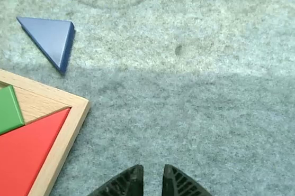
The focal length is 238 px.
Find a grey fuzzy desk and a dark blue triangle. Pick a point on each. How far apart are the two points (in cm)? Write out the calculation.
Grey fuzzy desk: pixel (236, 106), depth: about 19.1 cm
Dark blue triangle: pixel (49, 34), depth: about 19.4 cm
Gap in the image plane: about 16.2 cm
Depth gap = 19.4 - 19.1 = 0.3 cm
Distance = sqrt(gap in the image plane^2 + depth gap^2) = sqrt(16.2^2 + 0.3^2) = 16.2 cm
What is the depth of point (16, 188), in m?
0.16
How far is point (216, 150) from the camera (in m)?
0.18
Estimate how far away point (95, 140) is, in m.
0.18
